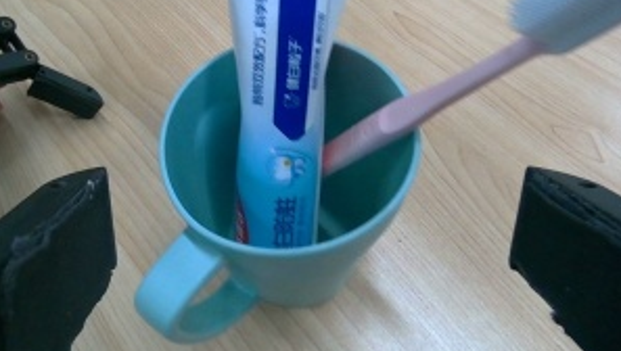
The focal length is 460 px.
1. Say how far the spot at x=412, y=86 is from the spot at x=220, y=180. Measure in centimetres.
Roughly 14.5 cm in a straight line.
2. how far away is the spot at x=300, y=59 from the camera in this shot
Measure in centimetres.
It's 13.6 cm away.
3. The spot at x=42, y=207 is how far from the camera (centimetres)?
7.0 cm or so.
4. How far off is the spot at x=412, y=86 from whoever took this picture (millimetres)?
286 mm.
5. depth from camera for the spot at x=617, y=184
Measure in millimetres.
It's roughly 252 mm from the lens.
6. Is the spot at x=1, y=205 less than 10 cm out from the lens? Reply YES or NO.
NO
